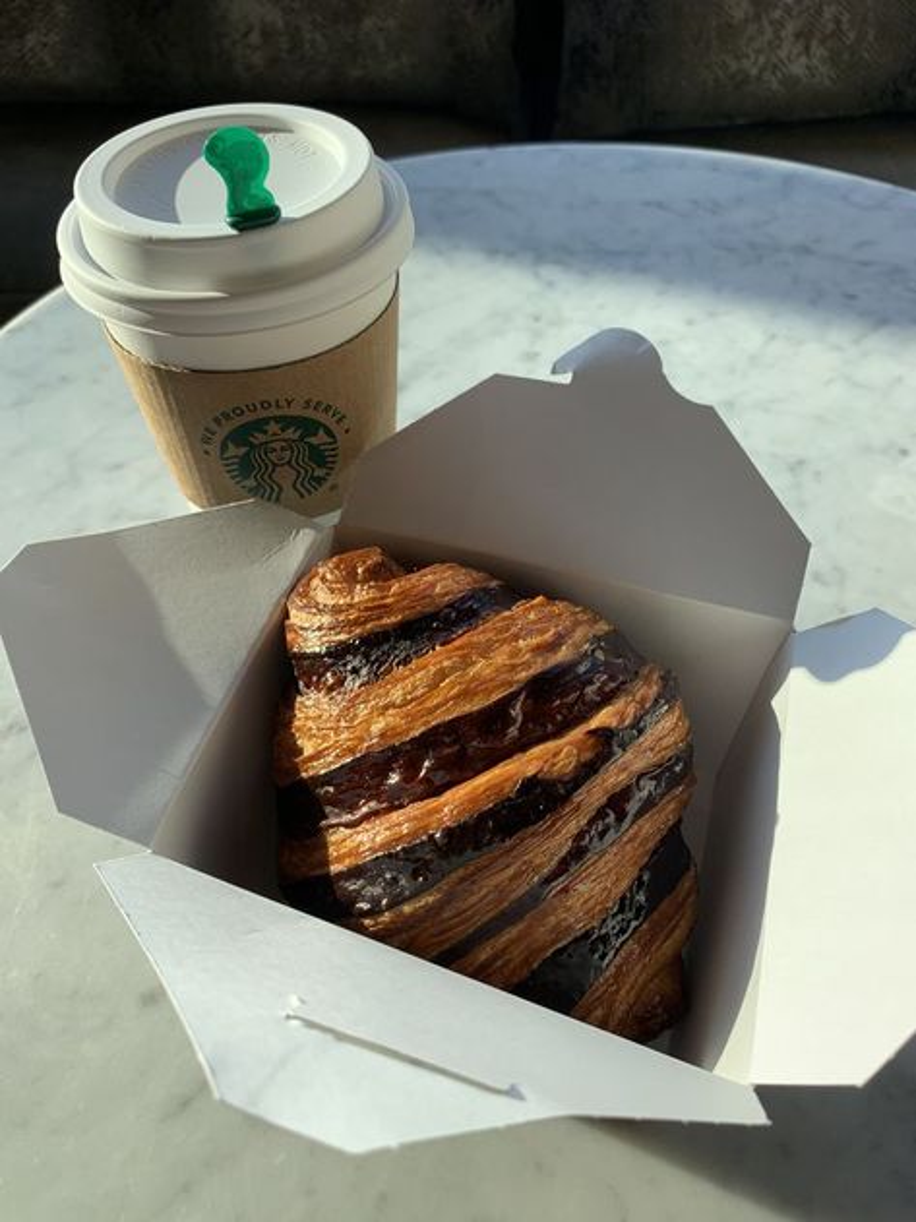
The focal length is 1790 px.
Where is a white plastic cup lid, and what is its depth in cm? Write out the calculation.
Pixel: (190, 235)
Endpoints: (59, 235), (403, 200)
Apparent size = √((403 − 59)² + (235 − 200)²) = 346 px
Actual size ≈ 8.9 cm
Depth = focal length × actual size / apparent size = 1790 × 8.9 / 346 = 46.0 cm
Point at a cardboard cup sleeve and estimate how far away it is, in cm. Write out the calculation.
Pixel: (272, 421)
Endpoints: (155, 440), (396, 397)
Apparent size = √((396 − 155)² + (440 − 397)²) = 245 px
Actual size ≈ 6.8 cm
Depth = focal length × actual size / apparent size = 1790 × 6.8 / 245 = 49.7 cm
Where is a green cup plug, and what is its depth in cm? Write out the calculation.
Pixel: (243, 177)
Endpoints: (227, 128), (258, 227)
Apparent size = √((258 − 227)² + (227 − 128)²) = 104 px
Actual size ≈ 2.5 cm
Depth = focal length × actual size / apparent size = 1790 × 2.5 / 104 = 43.0 cm
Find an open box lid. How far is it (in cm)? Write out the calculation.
Pixel: (589, 485)
Endpoints: (372, 450), (794, 523)
Apparent size = √((794 − 372)² + (523 − 450)²) = 428 px
Actual size ≈ 10.7 cm
Depth = focal length × actual size / apparent size = 1790 × 10.7 / 428 = 44.8 cm
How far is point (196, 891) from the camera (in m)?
0.373
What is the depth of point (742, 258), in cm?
64.9
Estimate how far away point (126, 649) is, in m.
0.412
